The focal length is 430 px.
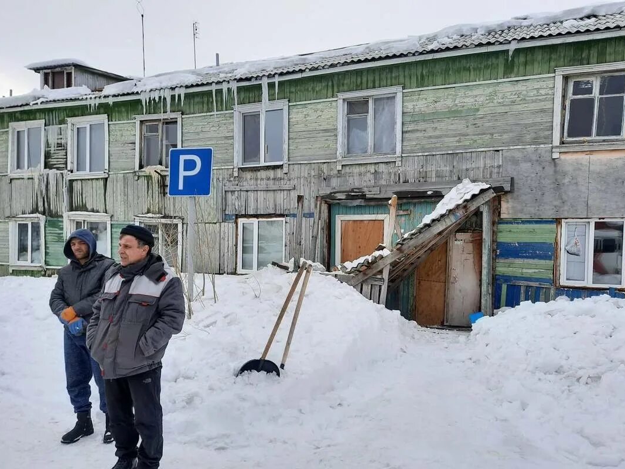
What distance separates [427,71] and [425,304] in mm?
5364

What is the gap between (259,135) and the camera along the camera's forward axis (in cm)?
1174

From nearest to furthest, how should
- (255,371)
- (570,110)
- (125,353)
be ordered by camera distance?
(125,353) → (255,371) → (570,110)

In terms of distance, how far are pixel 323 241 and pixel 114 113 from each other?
7.85 metres

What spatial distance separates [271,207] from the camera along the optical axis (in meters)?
11.4

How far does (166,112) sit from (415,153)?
7350 mm

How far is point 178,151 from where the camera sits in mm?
6273

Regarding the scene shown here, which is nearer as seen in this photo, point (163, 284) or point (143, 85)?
point (163, 284)

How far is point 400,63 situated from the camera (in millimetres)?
10004

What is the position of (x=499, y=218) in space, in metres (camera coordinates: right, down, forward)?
(4.01, -0.35, 9.24)

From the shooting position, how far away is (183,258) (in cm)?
1250

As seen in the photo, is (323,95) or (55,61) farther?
(55,61)

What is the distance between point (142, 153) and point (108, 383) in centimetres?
1090

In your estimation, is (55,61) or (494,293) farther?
(55,61)

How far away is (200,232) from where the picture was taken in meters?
11.4

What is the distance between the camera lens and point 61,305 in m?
4.02

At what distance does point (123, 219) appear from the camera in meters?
13.0

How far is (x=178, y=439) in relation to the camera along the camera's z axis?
156 inches

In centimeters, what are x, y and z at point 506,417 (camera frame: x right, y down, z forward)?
(206, 194, 457)

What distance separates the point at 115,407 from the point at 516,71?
9555 millimetres

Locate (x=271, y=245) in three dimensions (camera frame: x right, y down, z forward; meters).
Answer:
(-1.10, 0.29, 11.55)

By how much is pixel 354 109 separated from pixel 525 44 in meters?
3.92

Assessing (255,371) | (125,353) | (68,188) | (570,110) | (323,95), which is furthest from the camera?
(68,188)
